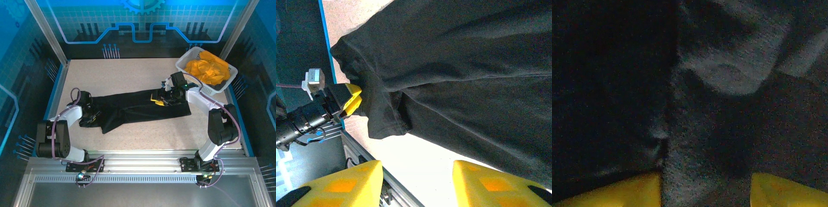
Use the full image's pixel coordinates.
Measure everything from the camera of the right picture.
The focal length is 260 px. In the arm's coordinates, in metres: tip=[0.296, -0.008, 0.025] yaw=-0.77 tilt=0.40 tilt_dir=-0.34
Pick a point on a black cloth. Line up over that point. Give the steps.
Black cloth: at (710, 62)
Where the gripper would land: (706, 184)
Error right in the picture ≈ 0.003 m
Error up in the picture ≈ 0.043 m
Picture right, in the arm's axes = (cos(yaw), sin(yaw)) = (cos(-0.77), sin(-0.77)) = (0.718, -0.696)
Picture up, in the arm's axes = (-sin(yaw), cos(yaw)) = (0.696, 0.718)
Move = error right × picture right + error up × picture up = 0.003 × (0.718, -0.696) + 0.043 × (0.696, 0.718) = (0.032, 0.029) m
Goal = tip + move = (0.296, -0.008) + (0.032, 0.029) = (0.328, 0.021) m
Distance to move = √(0.032² + 0.029²) = 0.043 m
Lined up already (within 0.02 m)? 0.043 ≥ 0.02, so no
